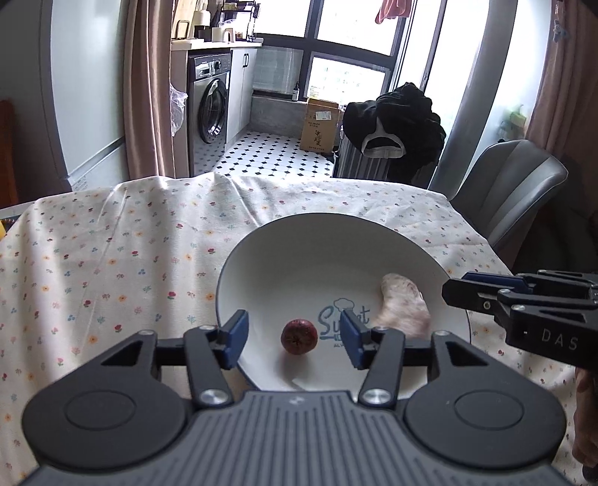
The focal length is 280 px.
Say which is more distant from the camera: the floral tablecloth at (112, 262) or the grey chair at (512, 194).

the grey chair

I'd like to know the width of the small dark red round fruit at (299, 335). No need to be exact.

approximately 1 inch

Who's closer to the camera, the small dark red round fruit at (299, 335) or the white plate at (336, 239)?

the small dark red round fruit

